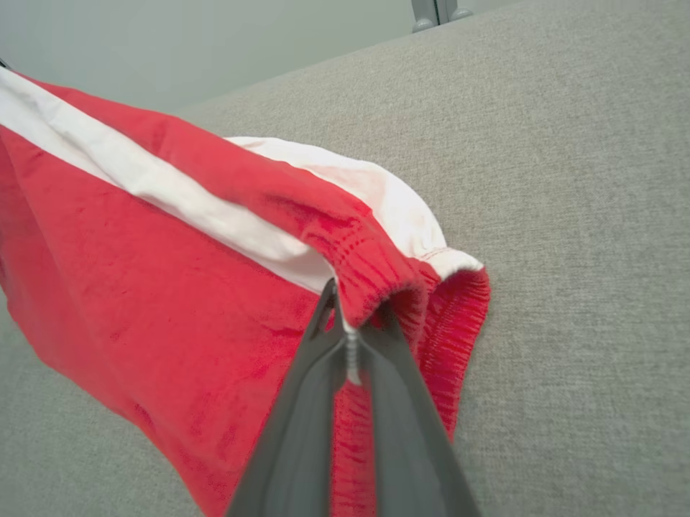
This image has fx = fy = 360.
**depth from camera for pixel [645, 255]
[cm]**
14.2 centimetres.

**I'd like to know the distance between pixel [40, 105] and the garment near [118, 273]. [cm]**
11.3 centimetres.

**Tell me the distance from the camera to the garment near [118, 273]. [cm]**
16.3 centimetres.

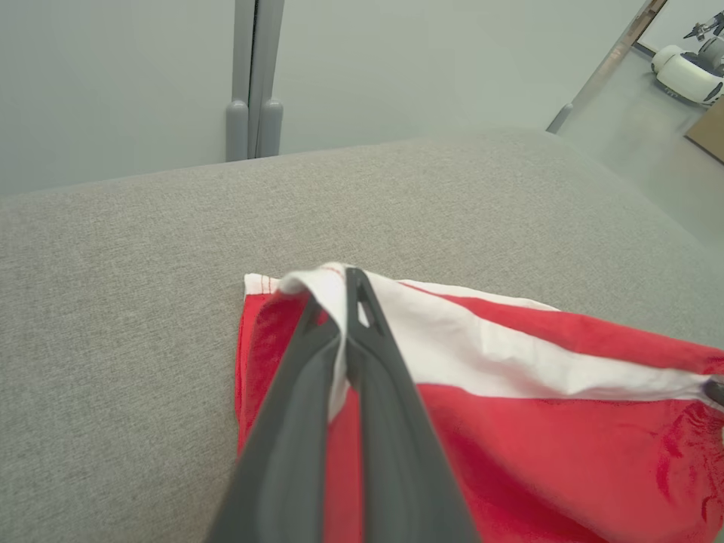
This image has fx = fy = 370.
**depth from camera for pixel [134, 43]
[cm]**
46.7 centimetres.

**I'd like to know the distance between the garment near [528, 445] and the wall post near [259, 75]. [cm]**
64.7 centimetres.

**Tell me the distance from the camera to the wall post near [259, 75]. [cm]**
60.8 centimetres.

